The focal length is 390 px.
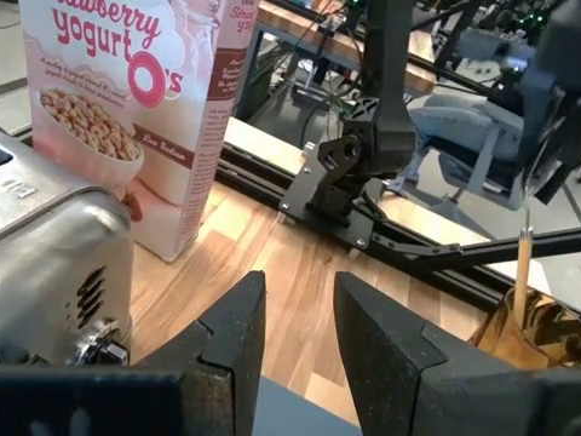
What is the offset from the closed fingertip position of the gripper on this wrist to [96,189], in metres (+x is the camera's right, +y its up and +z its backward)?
(-0.110, 0.035, -0.098)

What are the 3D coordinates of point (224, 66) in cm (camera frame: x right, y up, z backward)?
(-4.8, 11.0, -28.1)

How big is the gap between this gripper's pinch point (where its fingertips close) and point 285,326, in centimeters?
31.0

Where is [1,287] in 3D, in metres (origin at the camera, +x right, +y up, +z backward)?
(-0.117, -0.028, -0.151)

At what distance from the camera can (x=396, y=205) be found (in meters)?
0.661

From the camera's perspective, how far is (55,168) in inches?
7.89

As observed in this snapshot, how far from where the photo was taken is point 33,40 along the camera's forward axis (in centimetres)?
33.5

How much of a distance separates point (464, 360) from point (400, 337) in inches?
0.43

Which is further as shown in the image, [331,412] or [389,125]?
[389,125]

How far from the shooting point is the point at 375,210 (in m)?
0.568

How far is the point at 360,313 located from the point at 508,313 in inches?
13.44

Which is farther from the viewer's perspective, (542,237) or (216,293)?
(542,237)

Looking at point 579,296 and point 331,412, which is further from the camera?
point 579,296

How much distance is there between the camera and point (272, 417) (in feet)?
1.076

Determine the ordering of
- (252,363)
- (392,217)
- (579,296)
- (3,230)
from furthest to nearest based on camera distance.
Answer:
(579,296) > (392,217) > (3,230) > (252,363)

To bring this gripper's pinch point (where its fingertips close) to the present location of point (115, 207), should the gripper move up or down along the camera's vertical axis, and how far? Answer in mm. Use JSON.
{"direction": "up", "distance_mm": 26}

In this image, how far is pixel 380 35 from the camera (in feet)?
1.420

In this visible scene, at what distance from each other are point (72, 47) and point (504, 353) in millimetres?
461

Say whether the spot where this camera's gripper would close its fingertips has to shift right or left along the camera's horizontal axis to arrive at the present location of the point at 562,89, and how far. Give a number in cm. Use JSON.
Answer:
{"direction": "right", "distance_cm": 18.8}

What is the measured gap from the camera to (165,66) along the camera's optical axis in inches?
11.52

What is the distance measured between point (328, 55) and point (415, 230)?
3.392ft

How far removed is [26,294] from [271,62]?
2.079 meters

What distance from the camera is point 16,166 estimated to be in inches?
7.49

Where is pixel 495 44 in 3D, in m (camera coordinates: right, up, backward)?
(0.162, 0.137, -0.317)

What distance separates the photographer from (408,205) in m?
0.675

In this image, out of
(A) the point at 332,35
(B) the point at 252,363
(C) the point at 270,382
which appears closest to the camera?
(B) the point at 252,363

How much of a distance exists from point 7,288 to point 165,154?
0.203 m
